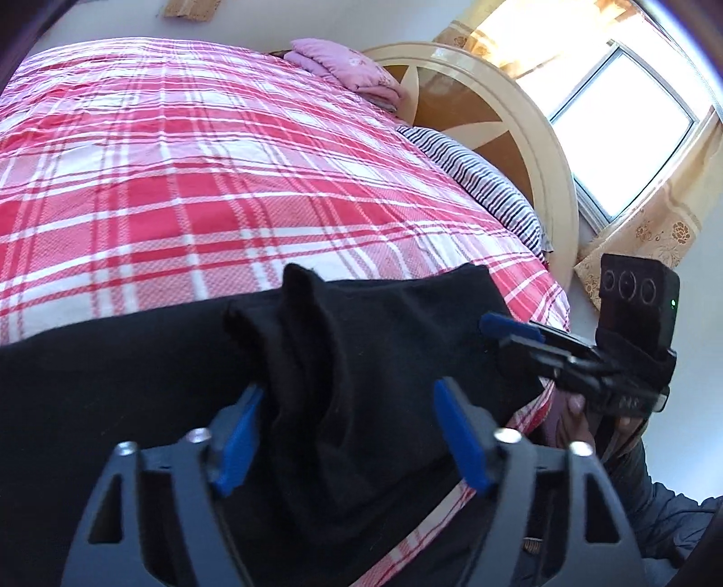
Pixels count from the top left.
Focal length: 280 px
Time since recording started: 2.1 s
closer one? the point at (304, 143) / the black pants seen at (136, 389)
The black pants seen at (136, 389).
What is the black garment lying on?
The black garment is lying on the bed.
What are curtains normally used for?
Curtains are normally used to cover a window and block light or give privacy.
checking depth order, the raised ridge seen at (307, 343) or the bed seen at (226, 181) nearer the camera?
The raised ridge.
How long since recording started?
Recording started 2.1 s ago.
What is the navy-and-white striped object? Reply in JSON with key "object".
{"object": "pillow"}
